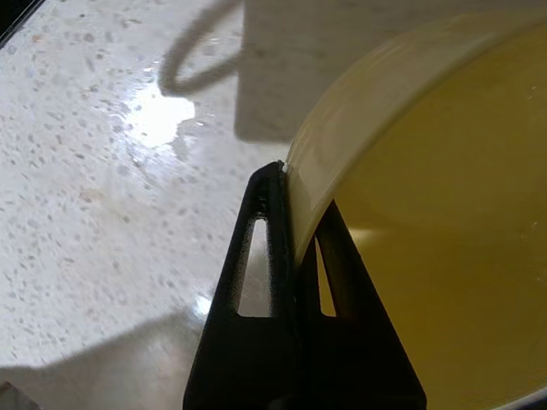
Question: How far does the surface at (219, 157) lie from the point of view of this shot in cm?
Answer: Depth: 19.4 cm.

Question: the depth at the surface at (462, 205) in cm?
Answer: 17.7 cm.

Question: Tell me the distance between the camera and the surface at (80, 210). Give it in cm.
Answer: Its depth is about 20.5 cm.

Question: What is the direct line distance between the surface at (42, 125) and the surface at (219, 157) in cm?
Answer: Roughly 7.6 cm in a straight line.

